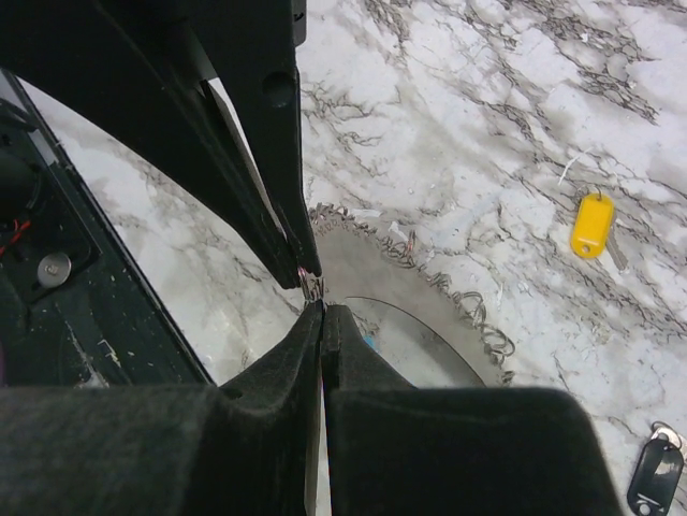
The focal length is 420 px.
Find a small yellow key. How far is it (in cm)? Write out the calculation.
Location: (595, 215)
Edge pixels: (583, 257), (601, 193)
Span in the image = √((601 - 583)² + (257 - 193)²) = 66 px
Actual span ≈ 4.9 cm
Depth = focal length × actual span / span in the image = 420 × 4.9 / 66 = 31.2 cm
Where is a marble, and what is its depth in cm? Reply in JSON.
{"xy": [449, 112], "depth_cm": 33.9}
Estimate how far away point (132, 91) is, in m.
0.08
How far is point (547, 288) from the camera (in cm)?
29.2
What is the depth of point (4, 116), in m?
0.39
